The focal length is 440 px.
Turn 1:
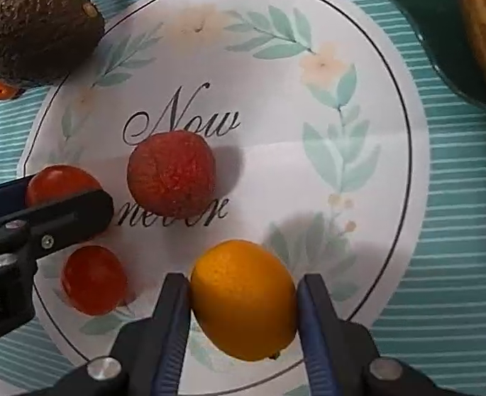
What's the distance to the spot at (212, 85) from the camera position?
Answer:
Around 0.186 metres
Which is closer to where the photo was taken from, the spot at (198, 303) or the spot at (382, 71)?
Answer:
The spot at (198, 303)
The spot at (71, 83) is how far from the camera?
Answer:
Around 0.222 metres
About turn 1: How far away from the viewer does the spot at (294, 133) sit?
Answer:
Around 0.166 metres
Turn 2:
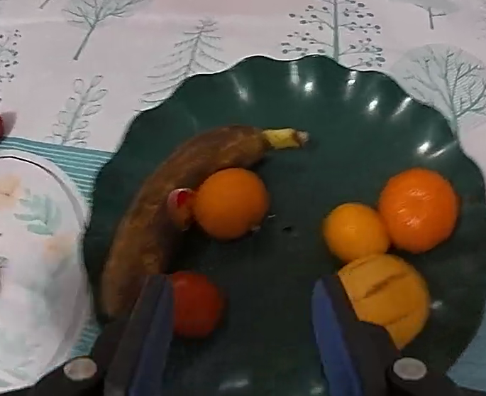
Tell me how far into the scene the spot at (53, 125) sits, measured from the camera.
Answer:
Around 0.320 metres
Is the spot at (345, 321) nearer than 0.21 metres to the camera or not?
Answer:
Yep
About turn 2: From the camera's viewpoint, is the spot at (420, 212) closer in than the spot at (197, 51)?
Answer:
Yep
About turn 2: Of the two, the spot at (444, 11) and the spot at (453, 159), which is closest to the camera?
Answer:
The spot at (453, 159)
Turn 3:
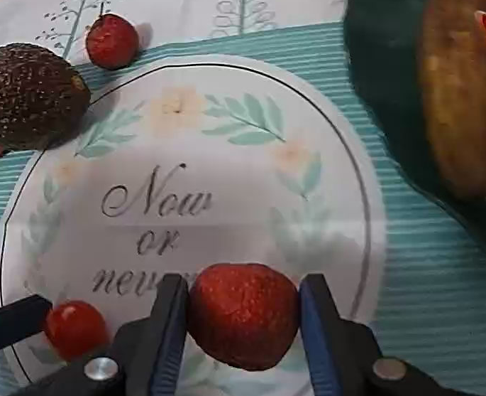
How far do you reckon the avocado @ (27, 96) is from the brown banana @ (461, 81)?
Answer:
Around 0.197 metres
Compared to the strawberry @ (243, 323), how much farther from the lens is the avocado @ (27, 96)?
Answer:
Around 0.085 metres
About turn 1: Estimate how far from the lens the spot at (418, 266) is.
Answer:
Around 0.138 metres
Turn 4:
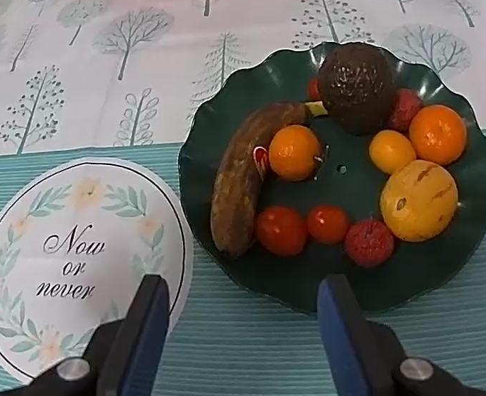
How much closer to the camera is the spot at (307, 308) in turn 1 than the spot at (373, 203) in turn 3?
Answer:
0.065 metres
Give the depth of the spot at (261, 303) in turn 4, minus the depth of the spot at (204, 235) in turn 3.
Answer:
0.105 metres
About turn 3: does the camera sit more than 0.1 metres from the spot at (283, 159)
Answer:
Yep
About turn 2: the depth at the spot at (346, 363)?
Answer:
Around 0.087 metres
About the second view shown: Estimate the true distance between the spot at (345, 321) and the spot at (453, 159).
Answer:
Around 0.190 metres
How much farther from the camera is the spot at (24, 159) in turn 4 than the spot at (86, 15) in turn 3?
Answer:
0.109 metres
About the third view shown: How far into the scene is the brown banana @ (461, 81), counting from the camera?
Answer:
Around 0.137 metres
